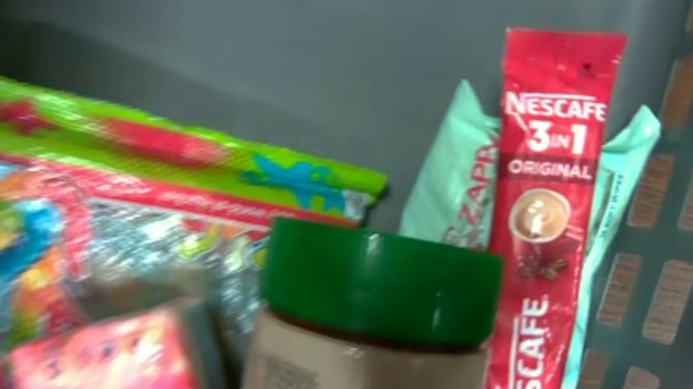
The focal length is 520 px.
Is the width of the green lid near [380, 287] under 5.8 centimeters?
yes
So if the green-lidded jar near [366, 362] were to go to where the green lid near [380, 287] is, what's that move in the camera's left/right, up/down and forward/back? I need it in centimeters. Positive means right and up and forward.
0.3, 1.7, 0.0
